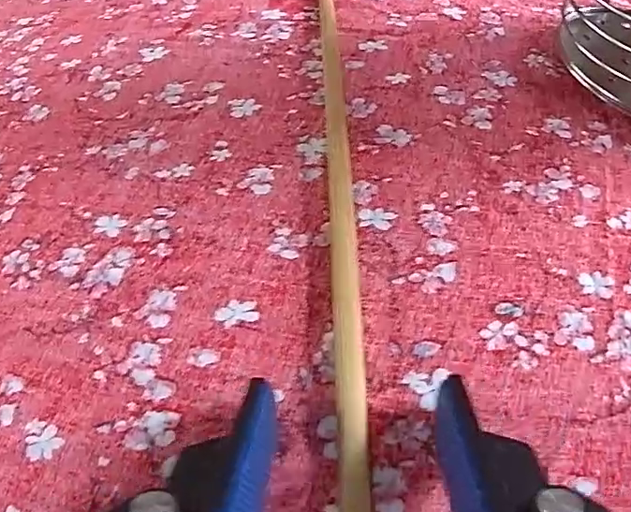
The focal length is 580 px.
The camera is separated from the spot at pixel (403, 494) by 11.6 cm.
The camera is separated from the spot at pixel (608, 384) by 12.7 cm.
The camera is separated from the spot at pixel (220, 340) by 14.4 cm.
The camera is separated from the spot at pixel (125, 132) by 19.9 cm.
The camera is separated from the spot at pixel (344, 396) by 12.8 cm.
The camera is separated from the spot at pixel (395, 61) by 21.5 cm.
